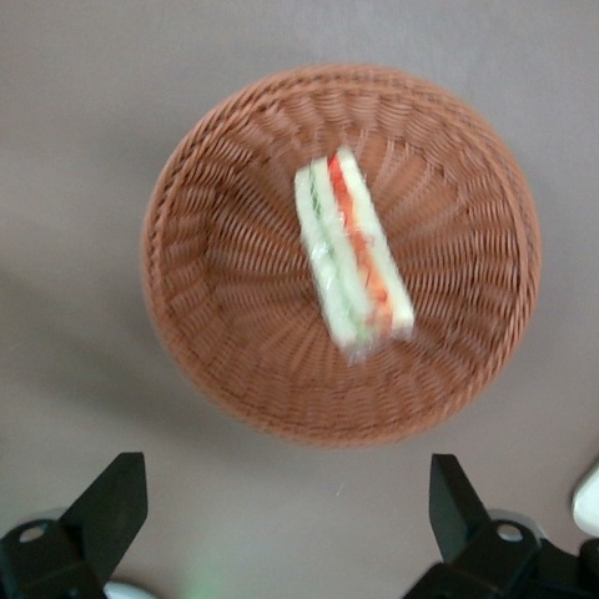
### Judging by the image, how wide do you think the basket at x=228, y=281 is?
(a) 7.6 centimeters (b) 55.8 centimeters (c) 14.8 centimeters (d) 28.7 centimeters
d

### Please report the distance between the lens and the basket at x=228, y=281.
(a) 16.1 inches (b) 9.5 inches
a

